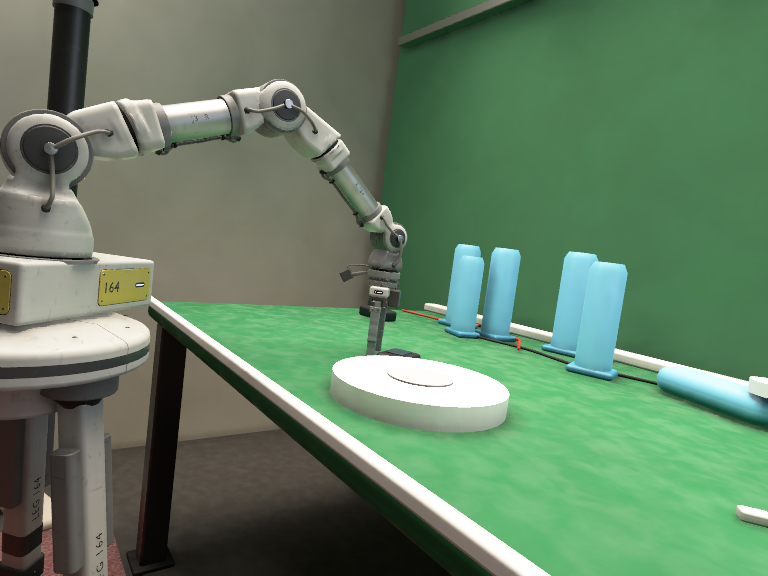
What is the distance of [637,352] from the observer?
1.49m

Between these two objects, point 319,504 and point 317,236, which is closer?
point 319,504

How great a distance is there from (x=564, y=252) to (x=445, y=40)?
1.17 metres

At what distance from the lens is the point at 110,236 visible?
197.1cm

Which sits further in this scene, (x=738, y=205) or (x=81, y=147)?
(x=738, y=205)

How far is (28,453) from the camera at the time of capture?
833mm

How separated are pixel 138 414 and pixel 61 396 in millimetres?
1626

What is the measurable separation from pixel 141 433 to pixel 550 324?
1.73m

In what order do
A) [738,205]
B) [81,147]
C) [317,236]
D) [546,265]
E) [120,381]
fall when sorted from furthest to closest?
[317,236] > [120,381] > [546,265] > [738,205] > [81,147]

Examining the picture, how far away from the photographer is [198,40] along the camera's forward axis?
6.751ft

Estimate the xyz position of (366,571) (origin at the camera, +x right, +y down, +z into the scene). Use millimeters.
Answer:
(-53, 855, 1516)

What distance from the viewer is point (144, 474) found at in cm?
140.4

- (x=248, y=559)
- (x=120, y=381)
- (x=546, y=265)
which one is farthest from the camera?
(x=120, y=381)

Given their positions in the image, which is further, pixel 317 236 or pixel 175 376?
pixel 317 236

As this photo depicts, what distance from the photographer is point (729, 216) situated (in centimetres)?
131.6

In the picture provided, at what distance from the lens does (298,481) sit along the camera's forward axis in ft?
6.62

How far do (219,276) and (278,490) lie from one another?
0.95 m

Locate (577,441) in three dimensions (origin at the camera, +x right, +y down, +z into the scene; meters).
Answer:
(0.270, 0.214, 0.701)

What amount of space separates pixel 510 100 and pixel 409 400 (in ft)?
5.21

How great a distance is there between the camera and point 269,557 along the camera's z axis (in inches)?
59.96

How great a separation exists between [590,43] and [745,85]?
52.7cm

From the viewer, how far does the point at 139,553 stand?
139.9 centimetres

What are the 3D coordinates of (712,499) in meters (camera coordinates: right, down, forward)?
(0.370, 0.238, 0.566)
